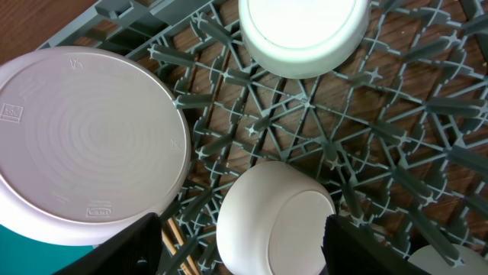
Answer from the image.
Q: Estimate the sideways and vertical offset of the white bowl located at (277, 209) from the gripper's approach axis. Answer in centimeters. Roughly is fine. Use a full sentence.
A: Aligning the claw with the white bowl located at (277, 209) in the tool frame takes 3 cm to the right and 6 cm down.
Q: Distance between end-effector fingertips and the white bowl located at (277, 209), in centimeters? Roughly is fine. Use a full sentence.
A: The gap from the gripper tips to the white bowl located at (277, 209) is around 10 cm.
